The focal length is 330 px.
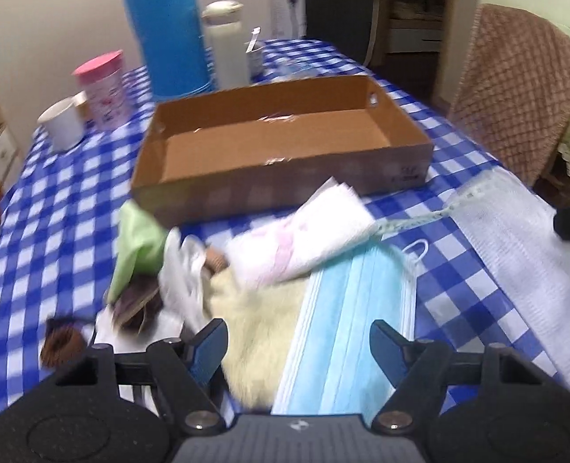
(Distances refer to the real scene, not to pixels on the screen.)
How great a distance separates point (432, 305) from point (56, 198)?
1.759 ft

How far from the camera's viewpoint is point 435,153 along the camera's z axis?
43.6 cm

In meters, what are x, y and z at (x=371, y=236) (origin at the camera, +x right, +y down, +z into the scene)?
(0.074, 0.004, 0.274)

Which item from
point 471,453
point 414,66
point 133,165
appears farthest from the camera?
point 414,66

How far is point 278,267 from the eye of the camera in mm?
251

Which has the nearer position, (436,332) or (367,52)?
(436,332)

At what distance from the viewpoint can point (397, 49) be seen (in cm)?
284.5

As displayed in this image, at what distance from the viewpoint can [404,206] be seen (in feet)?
1.197

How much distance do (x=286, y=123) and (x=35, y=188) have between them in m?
0.449

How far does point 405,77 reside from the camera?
245.3 centimetres

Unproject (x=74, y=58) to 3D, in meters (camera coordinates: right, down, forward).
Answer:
(-0.823, -0.680, 0.961)

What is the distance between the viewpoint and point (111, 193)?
42.1 cm

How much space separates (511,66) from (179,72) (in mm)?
913

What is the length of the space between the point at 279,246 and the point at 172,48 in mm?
460

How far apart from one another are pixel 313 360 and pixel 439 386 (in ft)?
0.505

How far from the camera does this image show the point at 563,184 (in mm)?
1395

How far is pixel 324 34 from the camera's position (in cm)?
99.0

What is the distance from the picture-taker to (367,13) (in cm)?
98.0

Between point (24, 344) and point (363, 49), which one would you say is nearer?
point (24, 344)

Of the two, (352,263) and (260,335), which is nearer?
(260,335)

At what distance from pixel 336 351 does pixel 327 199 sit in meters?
0.124

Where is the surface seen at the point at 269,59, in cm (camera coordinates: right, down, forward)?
(-4.1, -42.1, 73.2)

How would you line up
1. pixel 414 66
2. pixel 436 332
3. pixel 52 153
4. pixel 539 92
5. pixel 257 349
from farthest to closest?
pixel 414 66, pixel 539 92, pixel 52 153, pixel 436 332, pixel 257 349
